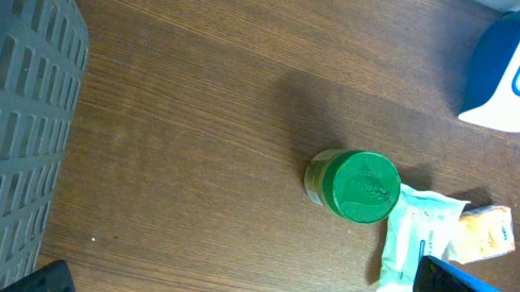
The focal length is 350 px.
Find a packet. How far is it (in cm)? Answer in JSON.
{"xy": [426, 212], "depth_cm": 37.9}
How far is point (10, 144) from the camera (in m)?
0.20
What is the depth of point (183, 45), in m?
0.37
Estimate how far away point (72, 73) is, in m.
0.30
